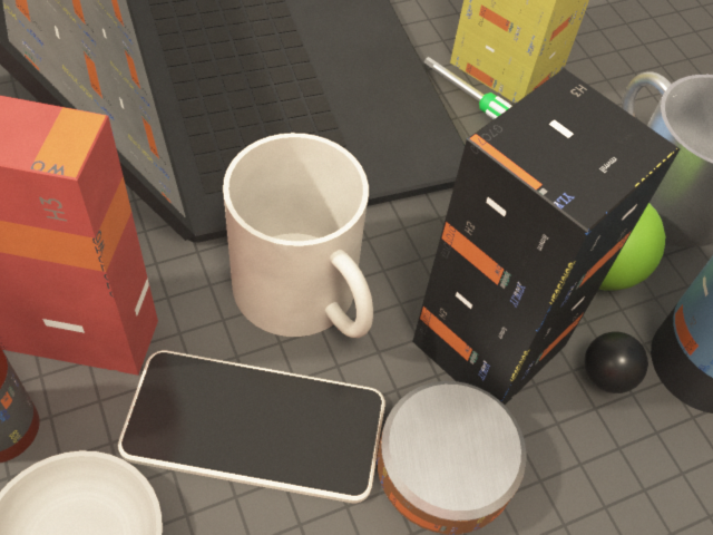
<question>What is the distance between the camera and the box at pixel column 535, row 231? [cm] Round it. Write numbers in words.</question>
<answer>Thirty-nine centimetres</answer>
<question>Give the 3D distance separating the box at pixel column 535, row 231 and the ball at pixel column 616, row 362. [cm] Round it. Write numbers in words.</question>
<answer>Sixteen centimetres</answer>
<question>Depth estimate for point column 152, row 115, please. [cm] Round it. Write numbers in words.</question>
<answer>Sixty-one centimetres</answer>
<question>What depth does the camera see the phone at pixel column 254, row 426 at? [cm] Round it. Write numbers in words.</question>
<answer>Fifty-one centimetres</answer>
<question>camera to the ball at pixel column 616, row 362 distance pls
[cm] Round it. Write numbers in words.</question>
<answer>Fifty-two centimetres</answer>
<question>What's the distance from my viewpoint to point column 595, row 340? [cm] Round it. Write numbers in words.</question>
<answer>Fifty-three centimetres</answer>
